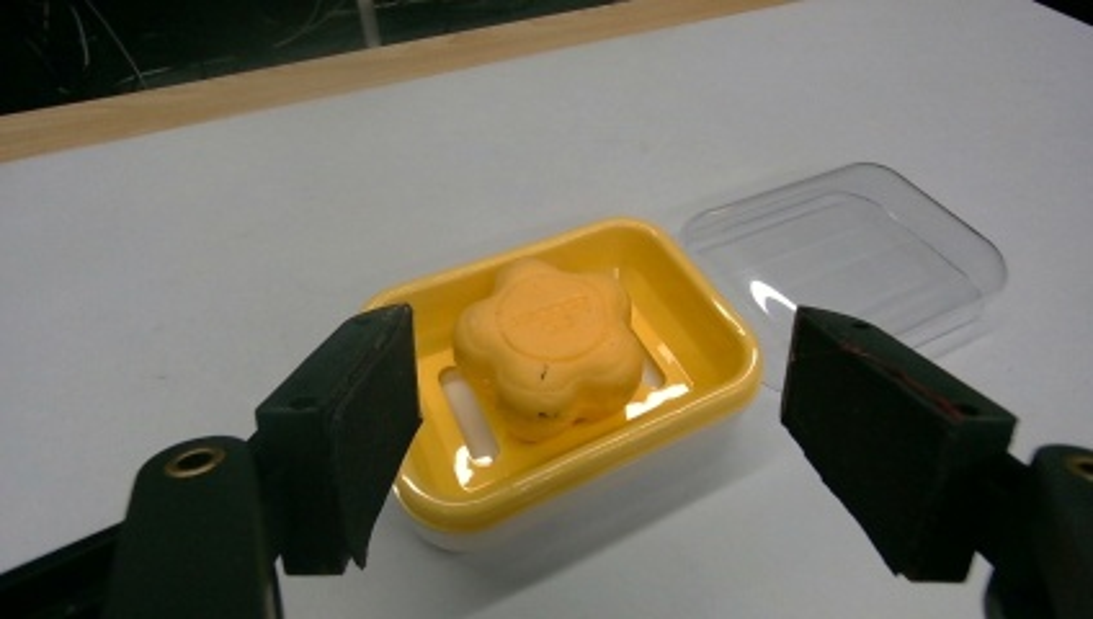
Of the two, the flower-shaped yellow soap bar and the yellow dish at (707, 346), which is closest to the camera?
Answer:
The flower-shaped yellow soap bar
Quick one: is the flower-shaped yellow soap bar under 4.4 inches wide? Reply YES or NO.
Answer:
YES
